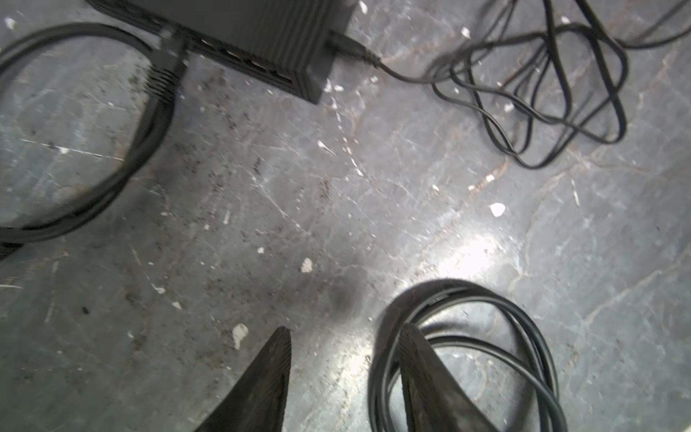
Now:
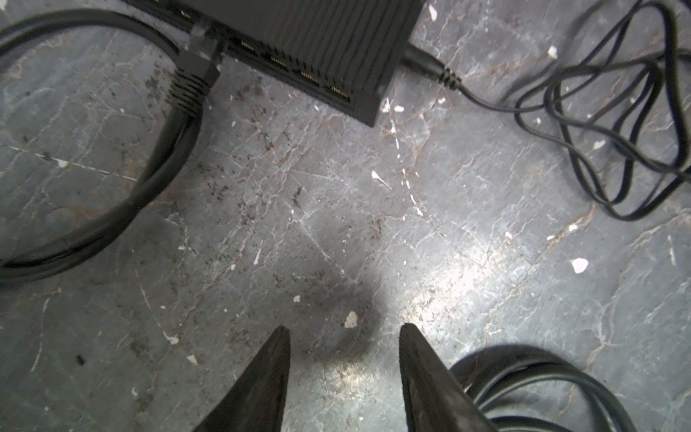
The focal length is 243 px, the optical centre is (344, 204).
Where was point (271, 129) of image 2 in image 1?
[233, 111]
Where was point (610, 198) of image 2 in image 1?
[517, 150]
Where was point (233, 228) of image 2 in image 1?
[205, 194]
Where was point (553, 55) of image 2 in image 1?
[466, 35]
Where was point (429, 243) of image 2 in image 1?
[369, 198]
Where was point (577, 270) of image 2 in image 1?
[495, 214]
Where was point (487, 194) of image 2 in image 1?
[416, 154]
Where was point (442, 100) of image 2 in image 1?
[374, 79]
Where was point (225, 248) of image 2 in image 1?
[200, 211]
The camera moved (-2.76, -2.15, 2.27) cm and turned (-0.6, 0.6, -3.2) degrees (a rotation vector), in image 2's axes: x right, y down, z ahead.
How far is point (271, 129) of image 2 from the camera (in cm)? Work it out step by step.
In image 1: (233, 111)
Lens distortion: small
With the camera's turn undone = (233, 111) rotated by (0.6, -0.6, 3.2) degrees = (235, 101)
Shift in x = 235 - 271 = -36 px
Pixels from centre = 235 - 344 = -109 px
Depth = (focal length · move right - pixels from centre · move ahead) / shift = (243 · (-2.76) - (-109) · 2.27) / (-36) = (-670.68 - (-247.43)) / (-36) = -423.25 / (-36) = 11.8 cm
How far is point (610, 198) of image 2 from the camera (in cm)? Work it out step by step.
In image 1: (517, 150)
Lens distortion: small
With the camera's turn undone = (517, 150) rotated by (0.6, -0.6, 3.2) degrees = (516, 157)
Shift in x = 516 - 610 = -94 px
Pixels from centre = 516 - 344 = 172 px
Depth = (focal length · move right - pixels from centre · move ahead) / shift = (243 · (-2.76) - 172 · 2.27) / (-94) = (-670.68 - 390.44) / (-94) = -1061.12 / (-94) = 11.3 cm
